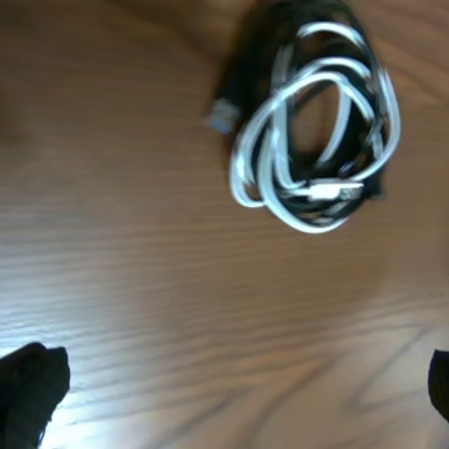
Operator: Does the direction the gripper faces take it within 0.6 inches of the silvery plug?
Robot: Nope
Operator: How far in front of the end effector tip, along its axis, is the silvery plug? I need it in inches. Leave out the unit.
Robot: 5.1
